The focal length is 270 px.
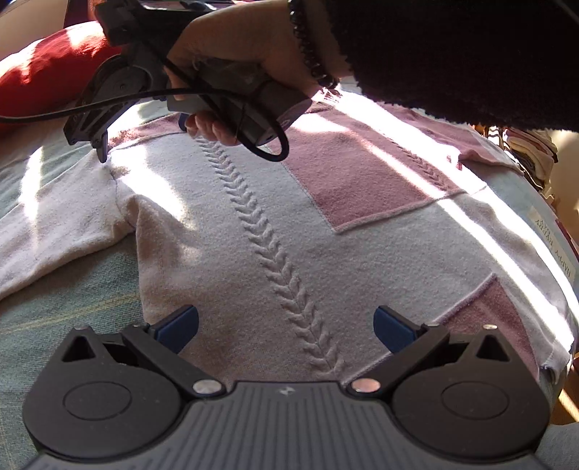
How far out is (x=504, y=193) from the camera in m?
0.336

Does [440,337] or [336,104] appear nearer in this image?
[440,337]

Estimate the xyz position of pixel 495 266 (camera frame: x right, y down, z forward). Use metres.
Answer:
(0.218, 0.024, 0.217)

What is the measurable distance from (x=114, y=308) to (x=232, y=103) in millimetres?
152

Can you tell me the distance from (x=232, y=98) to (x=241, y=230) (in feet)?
0.316

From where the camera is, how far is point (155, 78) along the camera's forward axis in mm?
150

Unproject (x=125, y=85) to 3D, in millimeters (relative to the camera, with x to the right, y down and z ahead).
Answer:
(-119, -118, 148)

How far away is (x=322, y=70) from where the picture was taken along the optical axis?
11.6 centimetres

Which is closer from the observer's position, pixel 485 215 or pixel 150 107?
pixel 485 215

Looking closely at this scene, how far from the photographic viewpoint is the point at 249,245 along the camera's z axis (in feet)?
0.630

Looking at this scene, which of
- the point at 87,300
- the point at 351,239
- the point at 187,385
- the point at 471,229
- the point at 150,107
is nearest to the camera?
the point at 187,385

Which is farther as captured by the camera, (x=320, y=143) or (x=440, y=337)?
(x=320, y=143)

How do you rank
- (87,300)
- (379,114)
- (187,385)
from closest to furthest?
(187,385), (87,300), (379,114)

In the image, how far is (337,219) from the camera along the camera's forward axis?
0.215 metres

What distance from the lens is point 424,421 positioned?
0.042 metres

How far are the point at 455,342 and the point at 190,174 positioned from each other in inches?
9.37

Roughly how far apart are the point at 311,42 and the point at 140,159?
0.214m

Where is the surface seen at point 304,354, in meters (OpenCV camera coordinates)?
(0.011, 0.066, 0.152)

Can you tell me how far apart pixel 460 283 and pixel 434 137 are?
286mm

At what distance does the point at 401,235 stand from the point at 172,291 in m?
0.185

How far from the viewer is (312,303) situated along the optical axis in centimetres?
17.2

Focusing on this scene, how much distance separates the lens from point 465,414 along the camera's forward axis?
0.041 meters

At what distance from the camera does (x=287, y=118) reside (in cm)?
14.1
